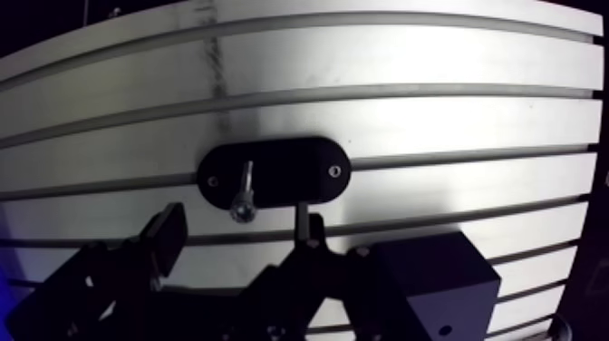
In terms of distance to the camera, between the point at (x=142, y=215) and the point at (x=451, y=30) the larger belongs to the point at (x=142, y=215).
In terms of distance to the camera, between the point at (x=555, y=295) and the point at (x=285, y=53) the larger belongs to the point at (x=555, y=295).
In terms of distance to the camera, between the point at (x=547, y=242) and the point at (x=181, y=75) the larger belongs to the point at (x=547, y=242).
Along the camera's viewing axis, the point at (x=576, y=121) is 23 cm out.
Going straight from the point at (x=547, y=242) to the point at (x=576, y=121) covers 12 cm.
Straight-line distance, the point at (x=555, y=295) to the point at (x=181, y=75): 42 cm.
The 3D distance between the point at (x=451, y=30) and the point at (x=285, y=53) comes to 12 cm.
